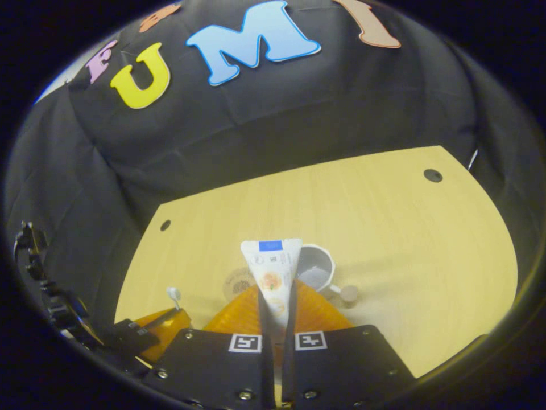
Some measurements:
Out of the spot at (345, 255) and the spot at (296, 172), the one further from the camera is the spot at (296, 172).
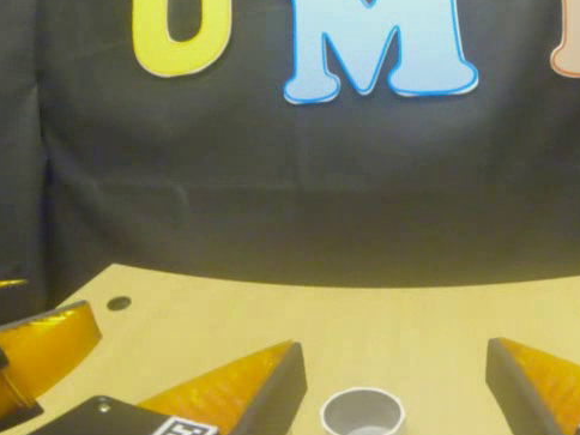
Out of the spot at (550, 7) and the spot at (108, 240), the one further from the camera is the spot at (108, 240).
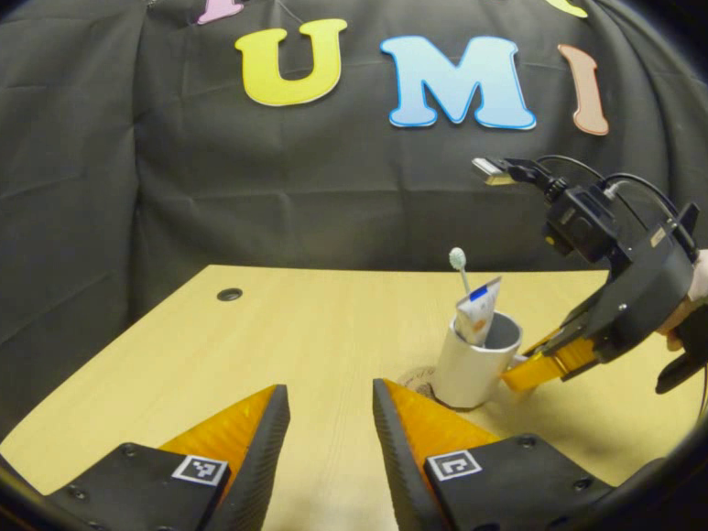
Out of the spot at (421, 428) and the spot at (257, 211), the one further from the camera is the spot at (257, 211).
